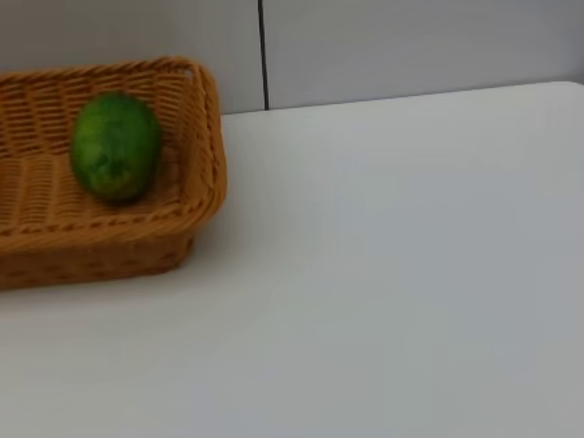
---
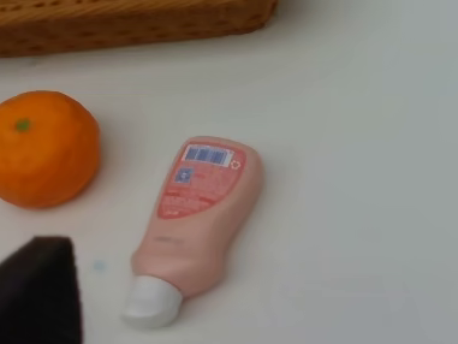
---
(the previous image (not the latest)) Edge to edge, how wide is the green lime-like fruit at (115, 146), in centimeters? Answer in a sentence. A gripper closing on the green lime-like fruit at (115, 146) needs an opening of about 5.6cm.
